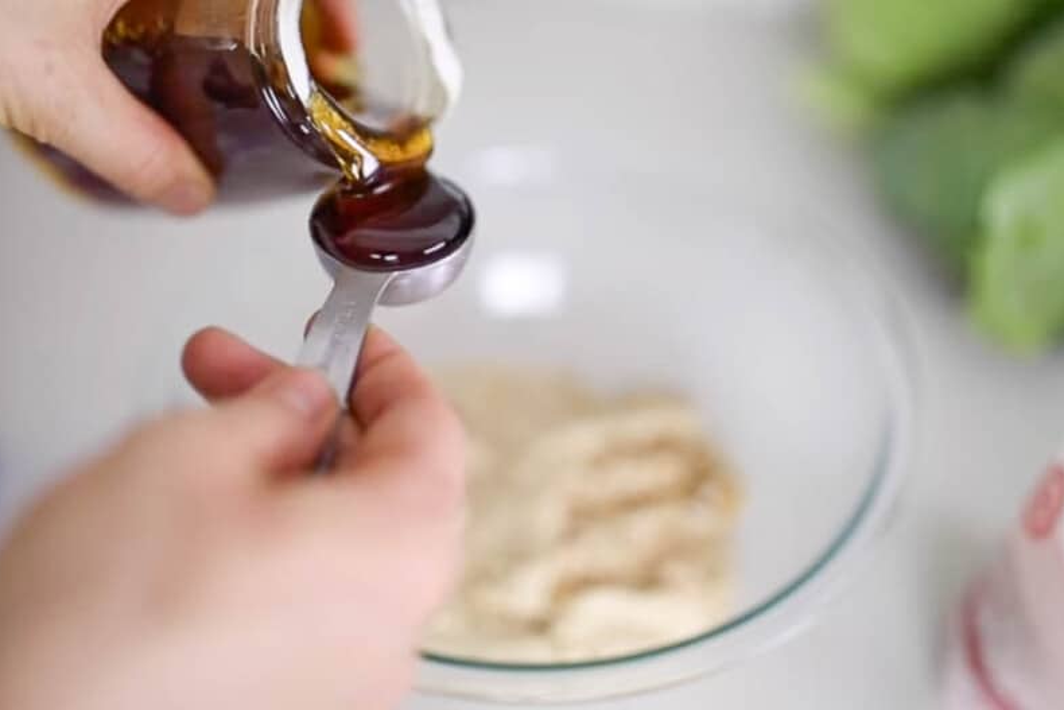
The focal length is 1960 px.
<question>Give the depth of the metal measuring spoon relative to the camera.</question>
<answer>44.3 cm</answer>
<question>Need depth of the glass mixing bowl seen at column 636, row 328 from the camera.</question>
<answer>61.8 cm</answer>
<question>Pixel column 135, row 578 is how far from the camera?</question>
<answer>35.5 cm</answer>
